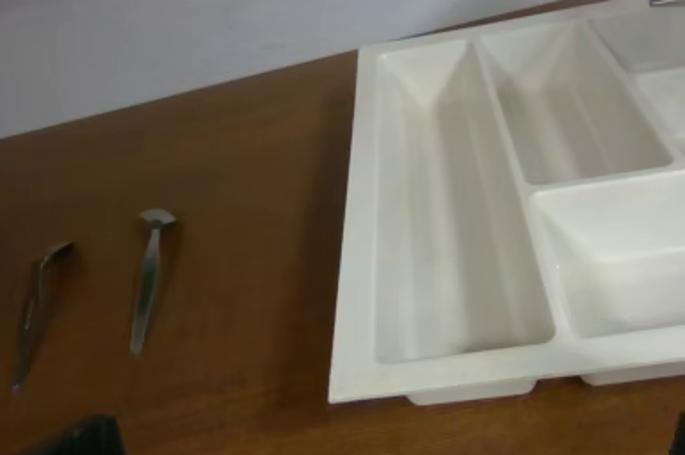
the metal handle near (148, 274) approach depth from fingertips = 0.255 meters
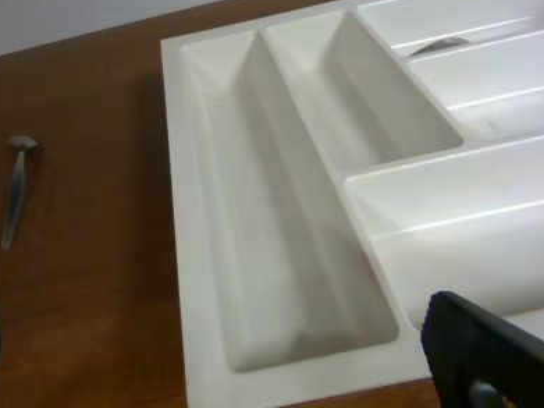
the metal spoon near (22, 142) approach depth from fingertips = 0.318 meters
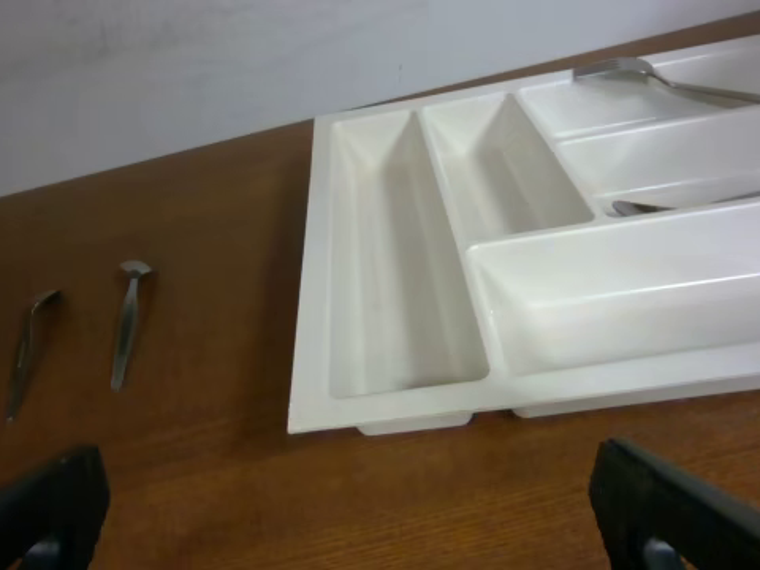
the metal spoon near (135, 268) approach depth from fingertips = 0.303 meters
